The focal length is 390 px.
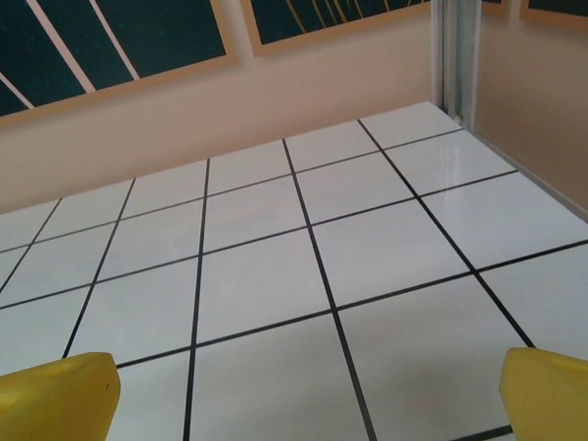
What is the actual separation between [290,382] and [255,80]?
0.37m

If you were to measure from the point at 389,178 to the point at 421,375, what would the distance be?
0.690 ft

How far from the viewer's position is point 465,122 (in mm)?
507

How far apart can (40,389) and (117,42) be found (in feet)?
1.49

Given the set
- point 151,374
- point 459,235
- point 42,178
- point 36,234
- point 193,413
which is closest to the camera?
point 193,413

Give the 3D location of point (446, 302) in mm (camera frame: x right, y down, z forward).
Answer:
(99, 53, 249)

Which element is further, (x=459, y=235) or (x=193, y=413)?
(x=459, y=235)

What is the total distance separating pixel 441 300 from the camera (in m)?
0.25

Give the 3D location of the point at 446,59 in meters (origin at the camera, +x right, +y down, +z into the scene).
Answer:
(0.192, -0.202, 0.488)

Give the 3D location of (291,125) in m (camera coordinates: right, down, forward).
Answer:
(-0.003, -0.125, 0.519)

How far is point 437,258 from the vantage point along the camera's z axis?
28.0cm

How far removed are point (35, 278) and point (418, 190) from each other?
373mm

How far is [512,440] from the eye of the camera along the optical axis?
0.18m

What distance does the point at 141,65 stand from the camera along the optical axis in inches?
17.81

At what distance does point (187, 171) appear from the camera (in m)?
0.49

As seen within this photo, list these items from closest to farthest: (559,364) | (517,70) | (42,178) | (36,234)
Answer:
(559,364) → (517,70) → (36,234) → (42,178)

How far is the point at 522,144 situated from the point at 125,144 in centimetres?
46.8

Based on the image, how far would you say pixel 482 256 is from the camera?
0.897ft

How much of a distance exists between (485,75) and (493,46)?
3.5cm

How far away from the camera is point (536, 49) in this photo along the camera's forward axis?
36.6 cm

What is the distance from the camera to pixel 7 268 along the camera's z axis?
15.74 inches

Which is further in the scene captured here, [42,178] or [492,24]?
[42,178]

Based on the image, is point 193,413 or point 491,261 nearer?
point 193,413
